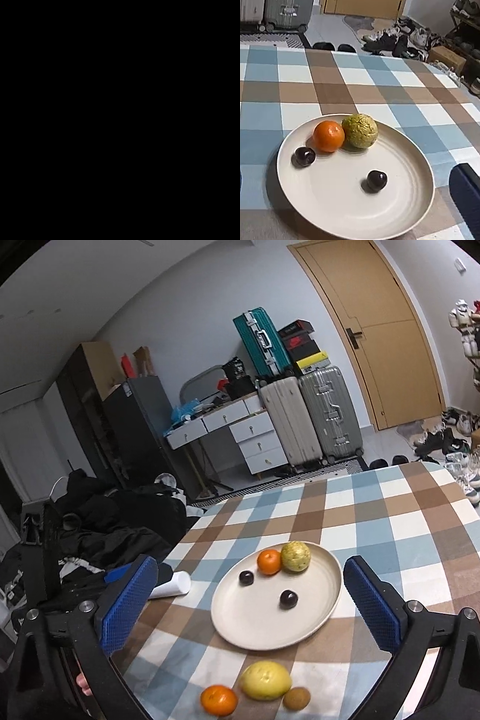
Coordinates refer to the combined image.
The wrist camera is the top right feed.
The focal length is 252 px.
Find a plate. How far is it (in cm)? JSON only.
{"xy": [411, 227], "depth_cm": 25.9}
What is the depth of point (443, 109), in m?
0.544
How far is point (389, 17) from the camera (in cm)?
268.6
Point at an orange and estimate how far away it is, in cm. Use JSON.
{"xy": [329, 135], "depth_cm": 35.3}
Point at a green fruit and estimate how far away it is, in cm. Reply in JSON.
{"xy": [359, 131], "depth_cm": 36.5}
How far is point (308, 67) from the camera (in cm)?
57.1
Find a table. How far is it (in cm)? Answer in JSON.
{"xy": [252, 95], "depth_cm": 44.8}
